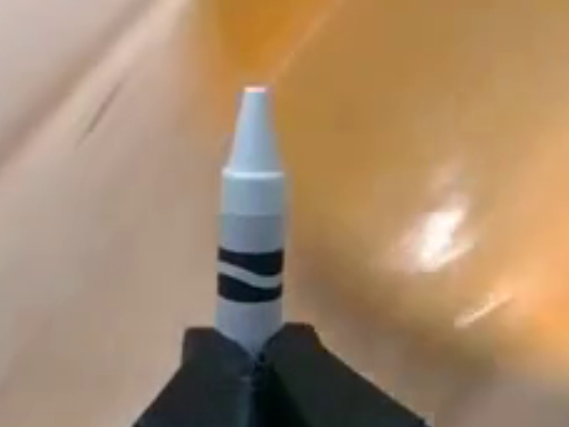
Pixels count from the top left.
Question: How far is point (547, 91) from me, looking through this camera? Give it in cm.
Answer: 28.7 centimetres.

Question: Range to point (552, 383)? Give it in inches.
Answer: 10.4 inches.

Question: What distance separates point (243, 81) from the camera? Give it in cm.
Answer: 26.8 centimetres.

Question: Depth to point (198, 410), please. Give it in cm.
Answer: 7.8 centimetres.

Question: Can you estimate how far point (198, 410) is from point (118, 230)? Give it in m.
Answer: 0.179 metres.

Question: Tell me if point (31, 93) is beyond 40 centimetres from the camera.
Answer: No.

